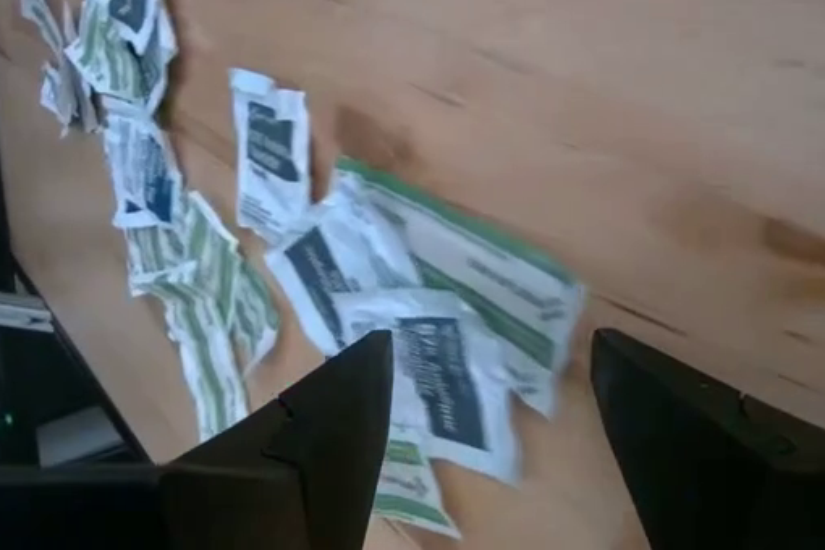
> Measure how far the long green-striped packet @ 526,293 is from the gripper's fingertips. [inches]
About 0.6 in from the long green-striped packet @ 526,293.
